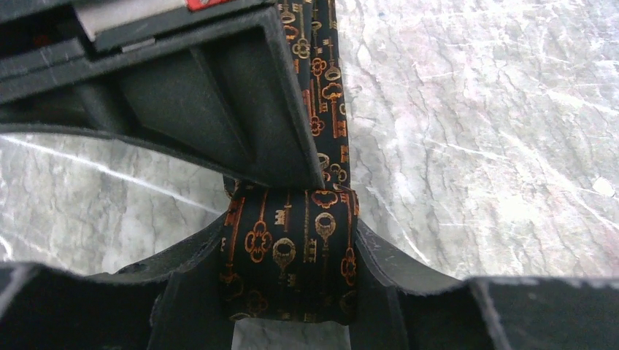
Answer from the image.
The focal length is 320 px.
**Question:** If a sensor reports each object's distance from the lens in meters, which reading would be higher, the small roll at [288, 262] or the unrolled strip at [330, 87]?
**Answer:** the unrolled strip

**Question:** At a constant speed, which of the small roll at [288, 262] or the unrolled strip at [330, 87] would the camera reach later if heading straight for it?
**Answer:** the unrolled strip

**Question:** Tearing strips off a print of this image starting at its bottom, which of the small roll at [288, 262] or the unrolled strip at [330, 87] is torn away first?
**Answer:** the small roll

